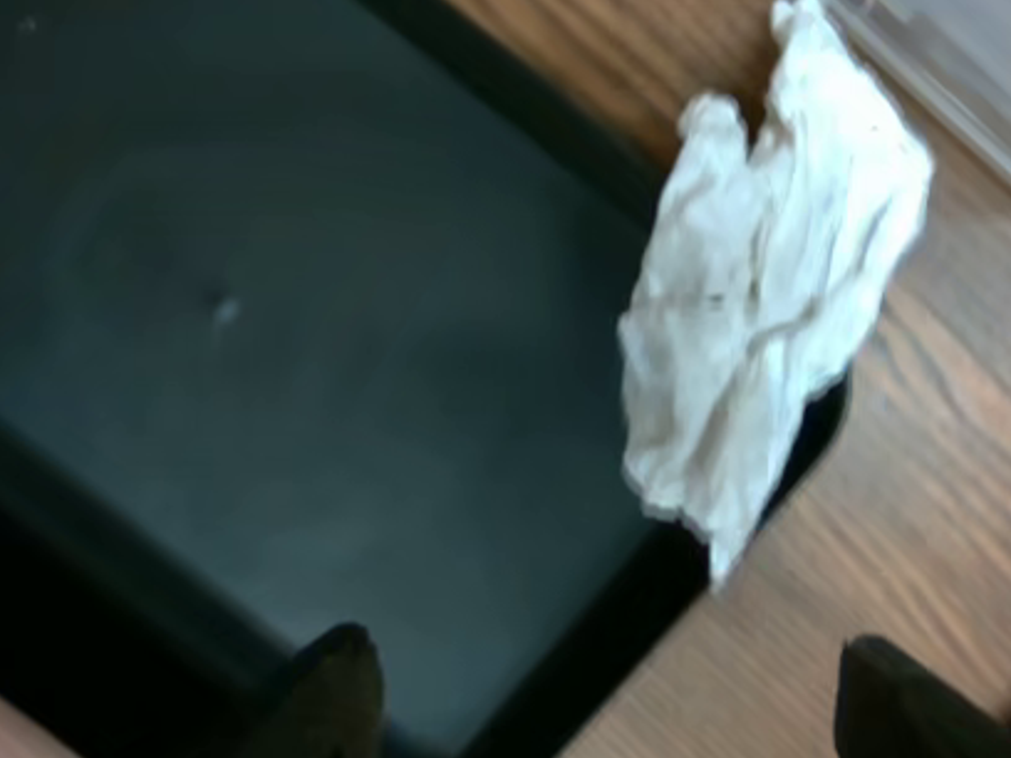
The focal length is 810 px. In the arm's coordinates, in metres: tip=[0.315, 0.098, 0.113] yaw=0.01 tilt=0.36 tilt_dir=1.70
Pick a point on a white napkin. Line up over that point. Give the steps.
White napkin: pixel (766, 320)
Going straight down, the gripper lands at: (628, 469)
Gap right in the image: about 0.027 m
Gap up in the image: about 0.040 m
Image right, in the arm's axes = (cos(yaw), sin(yaw)) = (cos(0.01), sin(0.01)) = (1.000, 0.010)
Image up, in the arm's axes = (-sin(yaw), cos(yaw)) = (-0.010, 1.000)
Move = gap right * image right + gap up * image up = 0.027 * (1.000, 0.010) + 0.040 * (-0.010, 1.000) = (0.027, 0.040) m
New position = tip + move = (0.315, 0.098) + (0.027, 0.040) = (0.342, 0.138) m
Length of the move = sqrt(0.027^2 + 0.040^2) = 0.048 m
Lined up before moving (within 0.02 m)? 0.048 >= 0.02, so no
